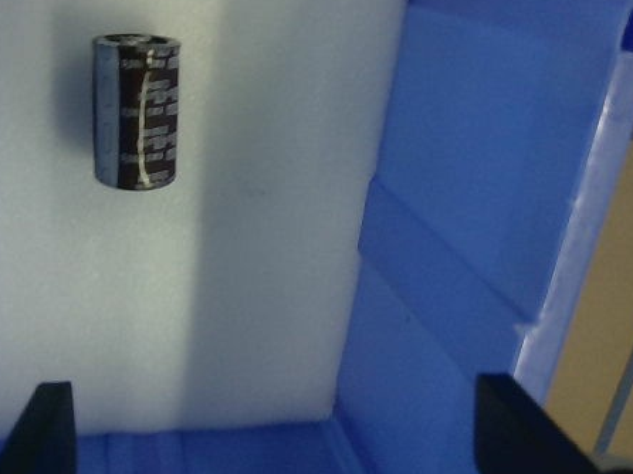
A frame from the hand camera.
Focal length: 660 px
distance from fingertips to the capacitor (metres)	0.116
